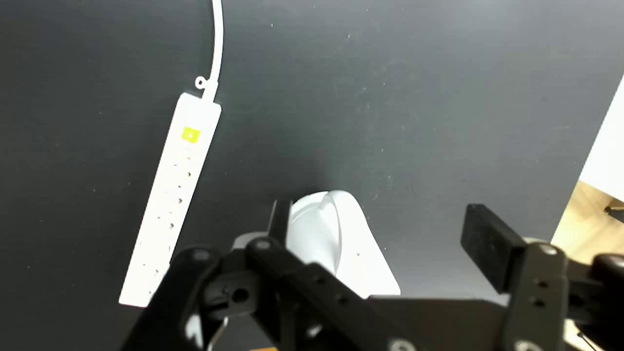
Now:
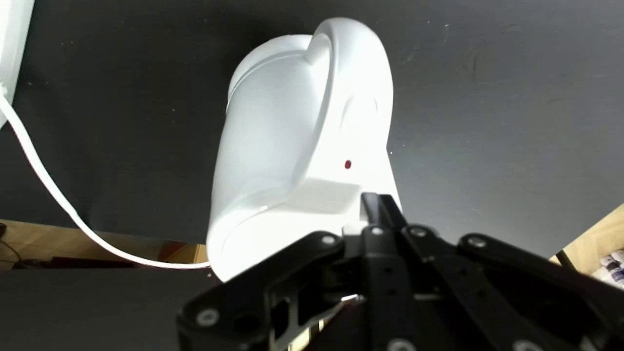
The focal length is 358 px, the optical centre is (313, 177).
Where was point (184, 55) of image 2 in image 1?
[255, 229]
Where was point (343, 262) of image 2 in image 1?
on the gripper
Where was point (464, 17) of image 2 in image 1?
[397, 170]
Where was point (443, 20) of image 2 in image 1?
[387, 174]
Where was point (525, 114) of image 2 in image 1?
[455, 205]
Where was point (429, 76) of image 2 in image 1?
[390, 201]
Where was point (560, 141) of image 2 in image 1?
hidden
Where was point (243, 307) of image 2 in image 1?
on the gripper
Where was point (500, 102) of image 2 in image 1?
[437, 203]
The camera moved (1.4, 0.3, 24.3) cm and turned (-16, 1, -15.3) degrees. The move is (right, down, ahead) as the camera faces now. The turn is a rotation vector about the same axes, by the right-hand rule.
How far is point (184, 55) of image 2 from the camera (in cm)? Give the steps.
Same point in image 1: (255, 229)
Lens distortion: small
With the camera's turn undone = (255, 229) rotated by (16, -1, 15.3) degrees = (250, 111)
Parallax in x = 250 - 184 = 66 px
Pixels from centre = 250 - 313 = -63 px
Depth = (focal length × move right - pixels from centre × move ahead) / parallax = (358 × 1.4 - (-63) × 24.3) / 66 = (501.2 - (-1530.9)) / 66 = 2032.1 / 66 = 30.8 cm
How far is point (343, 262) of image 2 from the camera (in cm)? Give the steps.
Same point in image 1: it moves with the camera, so can't triangulate
Depth ≈ 12.0 cm
